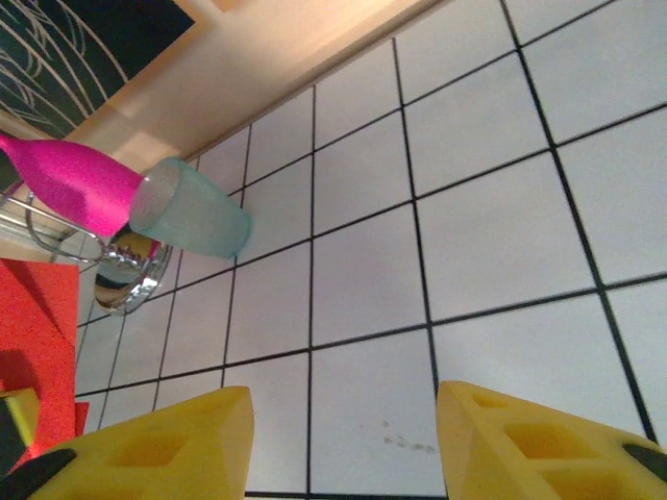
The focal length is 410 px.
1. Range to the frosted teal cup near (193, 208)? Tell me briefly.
The frosted teal cup near (193, 208) sits about 35.9 cm away.
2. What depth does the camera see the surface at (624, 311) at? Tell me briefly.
Roughly 21.1 cm.
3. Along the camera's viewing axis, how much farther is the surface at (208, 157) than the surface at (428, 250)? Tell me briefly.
Roughly 25.0 cm.
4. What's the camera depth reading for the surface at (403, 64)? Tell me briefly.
38.5 cm.
